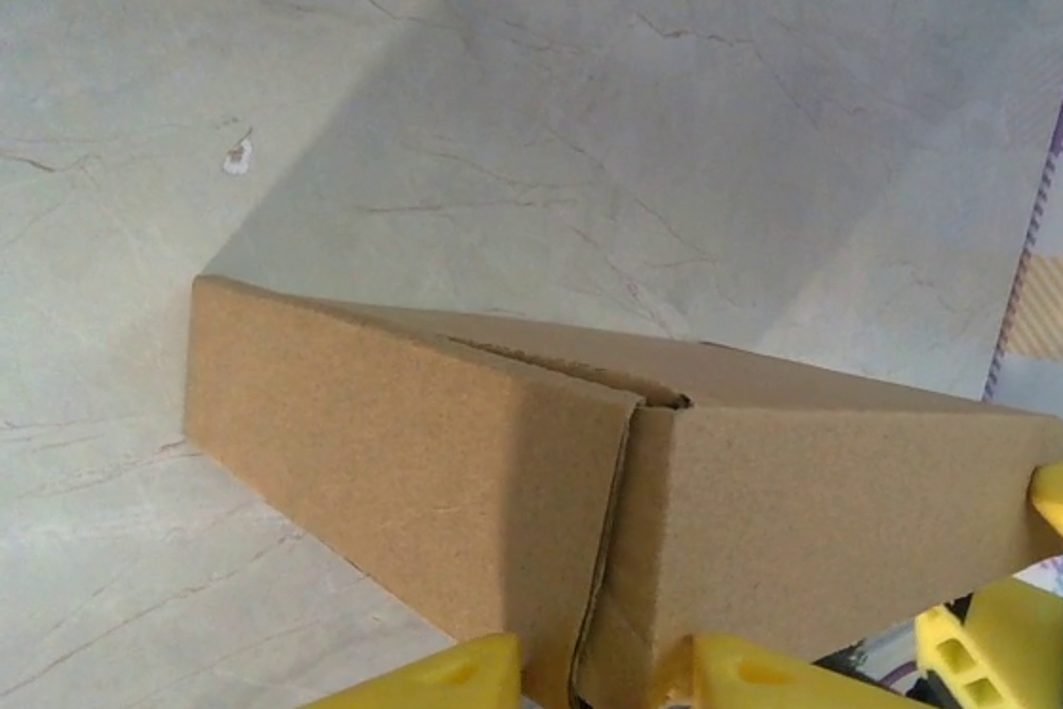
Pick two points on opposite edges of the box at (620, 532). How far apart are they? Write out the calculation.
Actual span ≈ 17.0 cm
Edges: (245, 481), (989, 583)
Span in the image = √((989 − 245)² + (583 − 481)²) = 751 px
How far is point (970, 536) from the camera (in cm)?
16.6
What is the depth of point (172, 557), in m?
0.187
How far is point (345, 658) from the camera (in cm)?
23.2
